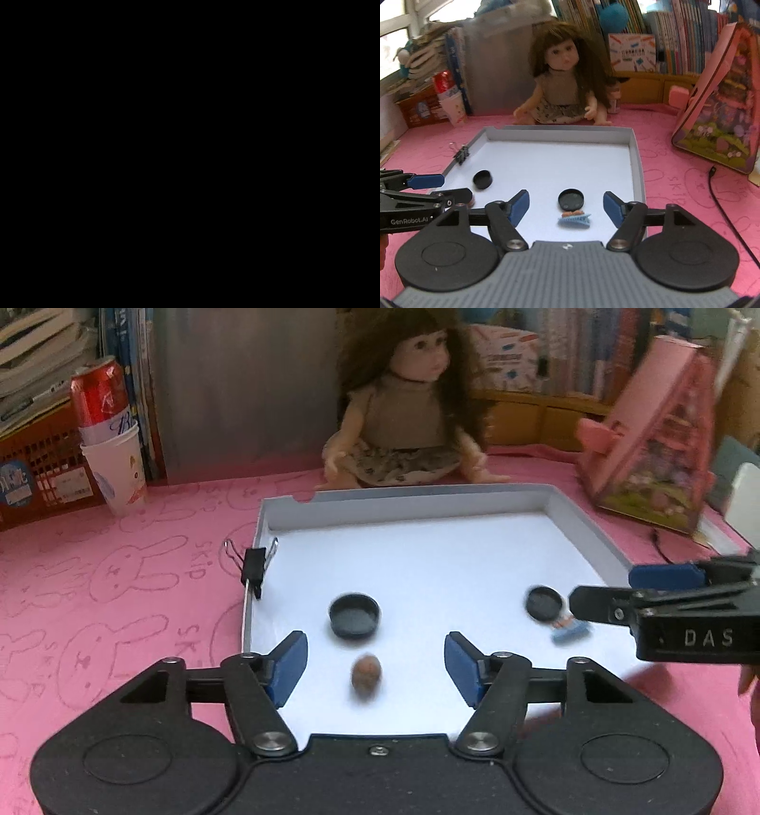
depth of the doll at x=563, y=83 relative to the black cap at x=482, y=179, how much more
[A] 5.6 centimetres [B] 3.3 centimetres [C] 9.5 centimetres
[C] 9.5 centimetres

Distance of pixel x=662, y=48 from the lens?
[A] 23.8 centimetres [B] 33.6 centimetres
[B] 33.6 centimetres

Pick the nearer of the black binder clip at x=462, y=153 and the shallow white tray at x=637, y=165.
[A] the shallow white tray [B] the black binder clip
[A] the shallow white tray

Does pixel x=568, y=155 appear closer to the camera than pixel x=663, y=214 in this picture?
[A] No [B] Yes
[A] No

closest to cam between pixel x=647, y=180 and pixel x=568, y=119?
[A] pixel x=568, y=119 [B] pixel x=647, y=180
[B] pixel x=647, y=180

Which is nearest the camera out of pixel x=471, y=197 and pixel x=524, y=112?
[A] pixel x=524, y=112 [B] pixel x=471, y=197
[B] pixel x=471, y=197

